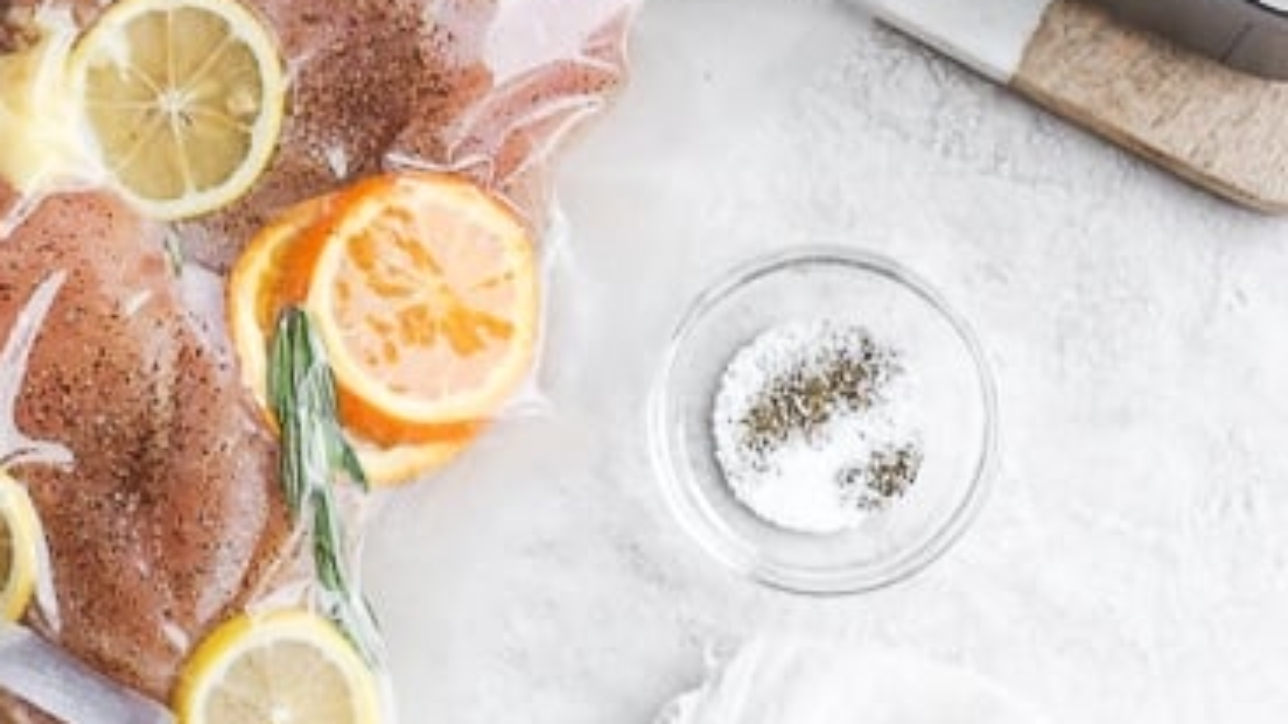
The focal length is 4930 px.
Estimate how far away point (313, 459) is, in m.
1.185
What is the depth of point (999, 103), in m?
1.228
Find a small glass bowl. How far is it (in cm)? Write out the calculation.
Position in the image: (796, 484)
Edges: (712, 285), (932, 557)
Apparent size = sqrt((932 - 712)^2 + (557 - 285)^2) = 350 px
Physical size ≈ 8.7 cm
Depth = focal length * physical size / apparent size = 4930 * 8.7 / 350 = 122.5 cm
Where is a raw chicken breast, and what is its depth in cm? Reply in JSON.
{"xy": [120, 463], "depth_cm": 119.2}
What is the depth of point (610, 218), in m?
1.215
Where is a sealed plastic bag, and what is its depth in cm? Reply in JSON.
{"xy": [43, 110], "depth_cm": 119.6}
